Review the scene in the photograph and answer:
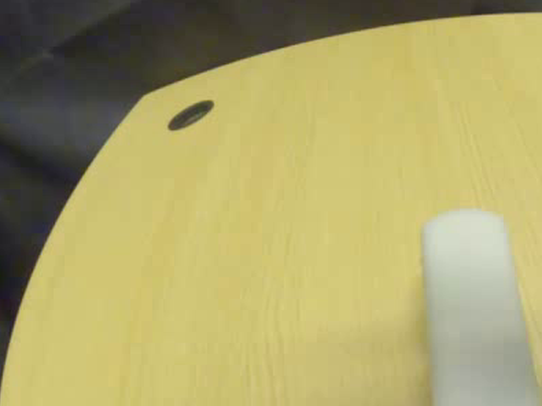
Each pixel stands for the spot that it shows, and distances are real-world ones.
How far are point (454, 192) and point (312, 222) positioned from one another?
0.088 meters

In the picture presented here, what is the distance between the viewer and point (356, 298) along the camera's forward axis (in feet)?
0.694

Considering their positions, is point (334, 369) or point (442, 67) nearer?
point (334, 369)

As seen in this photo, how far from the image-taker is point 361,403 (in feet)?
0.554

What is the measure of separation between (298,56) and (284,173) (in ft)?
0.829

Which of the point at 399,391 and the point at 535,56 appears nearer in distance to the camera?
the point at 399,391

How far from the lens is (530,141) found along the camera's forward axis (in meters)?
0.255

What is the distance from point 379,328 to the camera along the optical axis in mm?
193

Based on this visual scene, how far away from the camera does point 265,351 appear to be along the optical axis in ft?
0.696

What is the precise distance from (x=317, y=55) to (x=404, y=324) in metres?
0.394

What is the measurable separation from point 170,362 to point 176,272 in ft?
0.236

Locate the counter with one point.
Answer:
[243,316]

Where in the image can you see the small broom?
(483, 371)

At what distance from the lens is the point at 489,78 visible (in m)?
0.334

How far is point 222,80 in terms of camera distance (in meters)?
0.540

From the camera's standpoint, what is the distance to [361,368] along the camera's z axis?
0.182m

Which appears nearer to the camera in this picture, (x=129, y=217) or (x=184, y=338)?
(x=184, y=338)

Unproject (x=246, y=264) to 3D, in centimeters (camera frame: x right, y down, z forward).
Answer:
(-1.5, 4.0, 26.5)

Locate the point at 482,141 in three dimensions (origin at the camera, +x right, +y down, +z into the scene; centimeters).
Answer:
(13.7, -5.1, 27.1)
